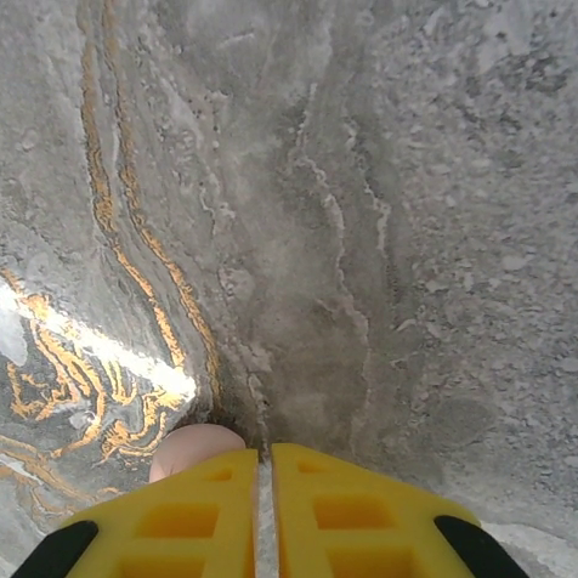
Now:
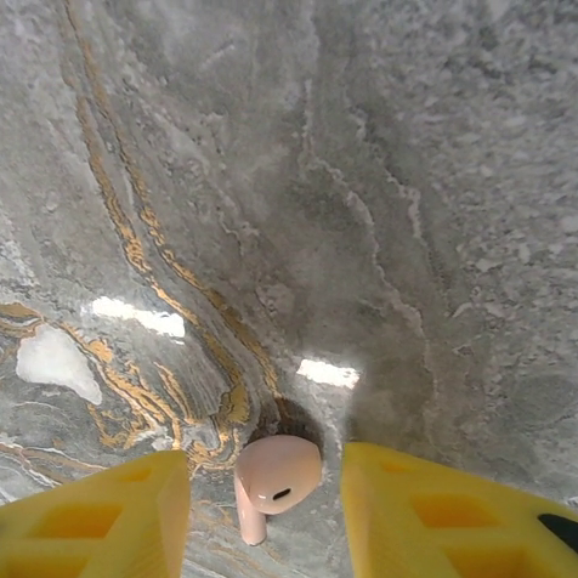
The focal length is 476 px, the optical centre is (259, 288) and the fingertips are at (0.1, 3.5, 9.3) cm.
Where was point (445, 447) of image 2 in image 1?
[364, 458]
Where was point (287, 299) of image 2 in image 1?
[247, 286]
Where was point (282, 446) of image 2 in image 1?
[210, 434]
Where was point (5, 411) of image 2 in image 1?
out of view
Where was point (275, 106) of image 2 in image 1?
[279, 99]
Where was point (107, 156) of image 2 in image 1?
[102, 107]
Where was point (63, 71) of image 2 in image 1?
[79, 13]
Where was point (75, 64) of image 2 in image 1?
[93, 11]
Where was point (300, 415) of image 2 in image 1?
[233, 407]
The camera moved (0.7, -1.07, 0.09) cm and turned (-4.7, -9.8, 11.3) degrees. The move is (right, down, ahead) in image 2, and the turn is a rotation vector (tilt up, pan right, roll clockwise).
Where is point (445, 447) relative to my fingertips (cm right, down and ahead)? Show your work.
Same point in image 1: (364, 458)
Lens distortion: small
With the camera's turn undone = (364, 458) rotated by (4.7, 9.8, -11.3) degrees = (479, 391)
Disparity in y = 391 − 447 = -56 px
Pixels from centre = 391 − 288 = 103 px
Depth = (focal length × move down − pixels from centre × move ahead) ÷ disparity = (476 × (-1.07) − 103 × 0.09) ÷ (-56) = (-509.32 − 9.27) ÷ (-56) = -518.59 ÷ (-56) = 9.3 cm
Right of the camera = (x − centre x) × depth ÷ focal length = (445 − 259) × 9.3 ÷ 476 = 3.6 cm
Down from the camera = (y − centre y) × depth ÷ focal length = (447 − 288) × 9.3 ÷ 476 = 3.1 cm
Offset = (right, down, depth) − fingertips = (3.6, 3.1, 9.3) − (0.1, 3.5, 9.3) = (3.5, -0.4, 0.0) cm
Would the fingertips close on that exact spot? maybe
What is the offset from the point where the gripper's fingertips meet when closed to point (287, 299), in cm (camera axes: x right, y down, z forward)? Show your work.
Same point in image 1: (247, 286)
Lens distortion: small
With the camera's turn undone = (247, 286) rotated by (4.7, 9.8, -11.3) degrees = (324, 241)
Disparity in y = 241 − 299 = -58 px
Pixels from centre = 241 − 288 = -47 px
Depth = (focal length × move down − pixels from centre × move ahead) ÷ disparity = (476 × (-1.07) − (-47) × 0.09) ÷ (-58) = (-509.32 − (-4.23)) ÷ (-58) = -505.09 ÷ (-58) = 8.7 cm
Right of the camera = (x − centre x) × depth ÷ focal length = (287 − 259) × 8.7 ÷ 476 = 0.5 cm
Down from the camera = (y − centre y) × depth ÷ focal length = (299 − 288) × 8.7 ÷ 476 = 0.2 cm
Offset = (right, down, depth) − fingertips = (0.5, 0.2, 8.7) − (0.1, 3.5, 9.3) = (0.4, -3.3, -0.6) cm
Would the fingertips close on that exact spot? no
